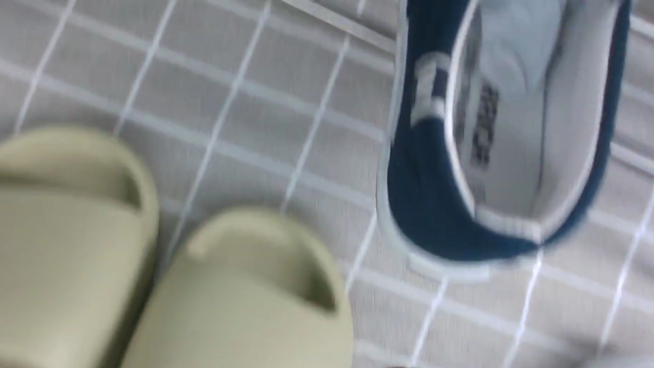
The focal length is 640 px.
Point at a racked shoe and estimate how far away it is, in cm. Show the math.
Pixel: (501, 135)
Endpoints: (391, 121), (609, 147)
Apparent size = √((609 − 391)² + (147 − 121)²) = 220 px
Physical size ≈ 7.5 cm
Distance = focal length × physical size ÷ apparent size = 640 × 7.5 ÷ 220 = 21.8 cm
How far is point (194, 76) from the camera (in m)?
0.358
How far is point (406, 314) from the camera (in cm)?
34.7
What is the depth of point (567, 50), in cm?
23.9
